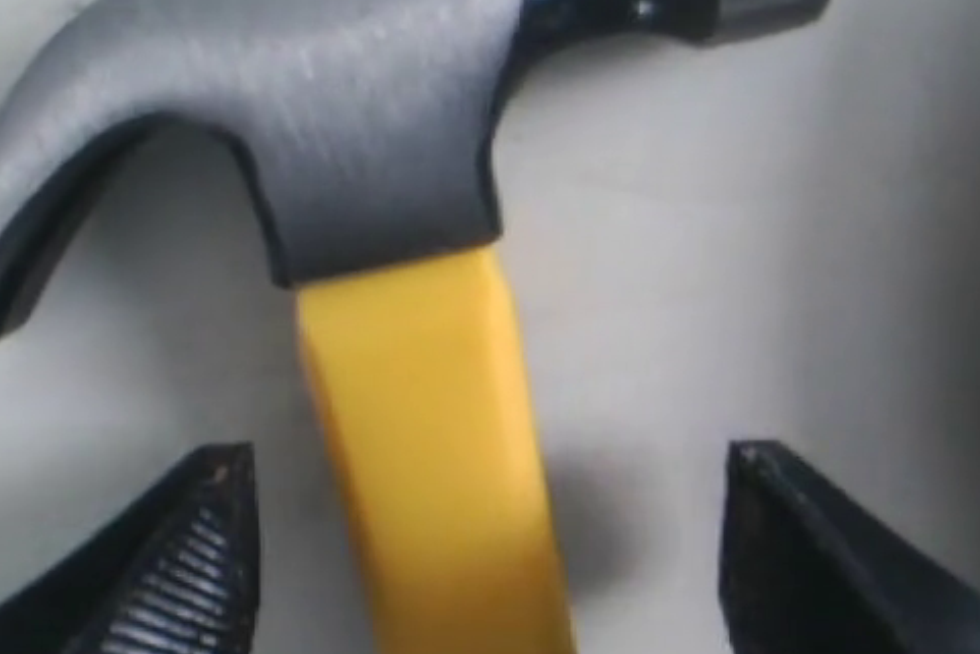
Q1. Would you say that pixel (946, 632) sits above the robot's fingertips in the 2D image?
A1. no

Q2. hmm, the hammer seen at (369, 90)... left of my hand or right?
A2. left

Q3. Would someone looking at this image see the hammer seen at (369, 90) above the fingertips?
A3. yes

